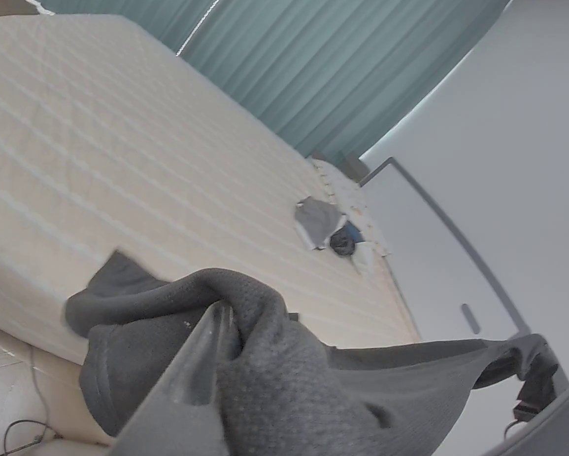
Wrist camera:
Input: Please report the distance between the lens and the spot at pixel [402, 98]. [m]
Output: 1.88
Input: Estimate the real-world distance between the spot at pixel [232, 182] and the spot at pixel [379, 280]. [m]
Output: 0.94
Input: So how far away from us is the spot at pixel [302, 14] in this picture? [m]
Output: 1.37
